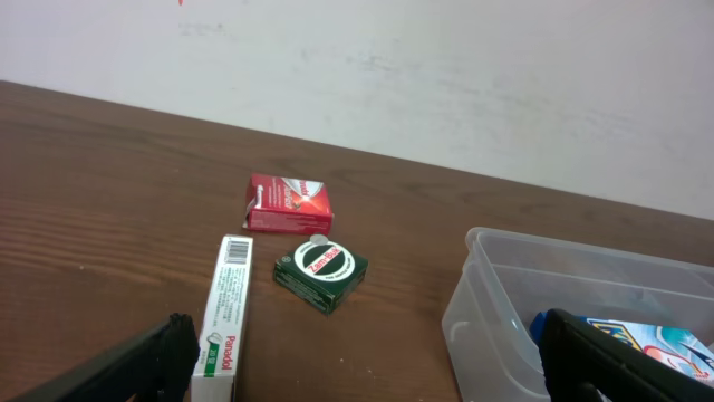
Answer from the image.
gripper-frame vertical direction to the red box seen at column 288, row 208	down
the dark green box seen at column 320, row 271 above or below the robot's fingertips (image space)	above
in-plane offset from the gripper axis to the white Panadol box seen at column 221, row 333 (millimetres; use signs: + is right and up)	[-83, -94]
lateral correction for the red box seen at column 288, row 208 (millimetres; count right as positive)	-75
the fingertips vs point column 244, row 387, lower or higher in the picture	higher
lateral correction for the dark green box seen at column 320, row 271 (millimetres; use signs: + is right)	-34
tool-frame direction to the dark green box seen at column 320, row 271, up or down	down
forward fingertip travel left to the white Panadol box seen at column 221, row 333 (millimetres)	89
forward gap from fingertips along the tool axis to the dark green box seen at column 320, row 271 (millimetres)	189
